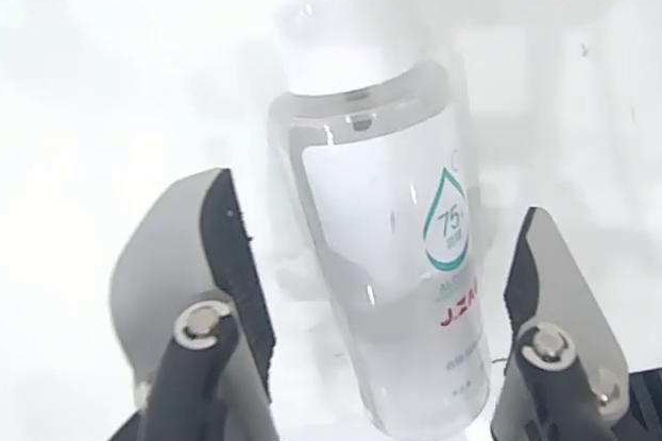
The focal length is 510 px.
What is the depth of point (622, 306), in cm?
15.9
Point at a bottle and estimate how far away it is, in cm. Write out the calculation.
Location: (365, 119)
Edge pixels: (279, 148), (451, 91)
Size in pixels = √((451 - 279)² + (148 - 91)²) = 181 px
Actual size ≈ 3.7 cm
Depth = focal length × actual size / size in pixels = 510 × 3.7 / 181 = 10.4 cm
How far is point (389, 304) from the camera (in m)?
0.115
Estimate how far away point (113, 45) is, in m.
0.123
